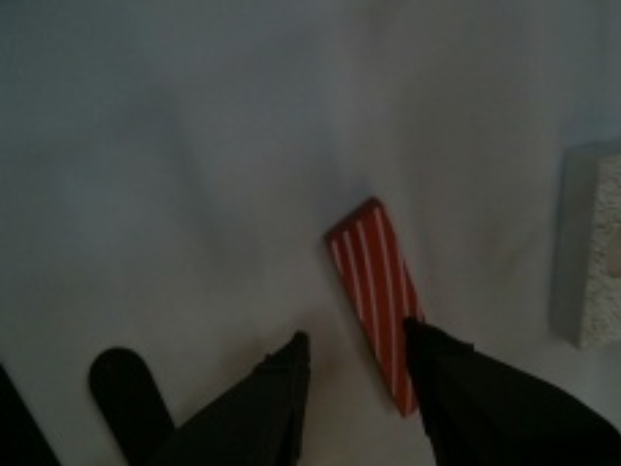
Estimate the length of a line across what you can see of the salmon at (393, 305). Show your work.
Physical size: about 2.6 cm
Opposite edges: (359, 319), (414, 297)
Size in pixels = sqrt((414 - 359)^2 + (319 - 297)^2) = 59 px
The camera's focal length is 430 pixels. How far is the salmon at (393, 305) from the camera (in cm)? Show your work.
Distance = focal length * physical size / size in pixels = 430 * 2.6 / 59 = 18.9 cm
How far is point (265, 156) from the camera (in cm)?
16.4
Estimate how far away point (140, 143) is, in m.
0.15
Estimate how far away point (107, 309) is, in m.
0.16
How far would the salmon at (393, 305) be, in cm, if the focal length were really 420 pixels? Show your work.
Distance = focal length * physical size / size in pixels = 420 * 2.6 / 59 = 18.5 cm
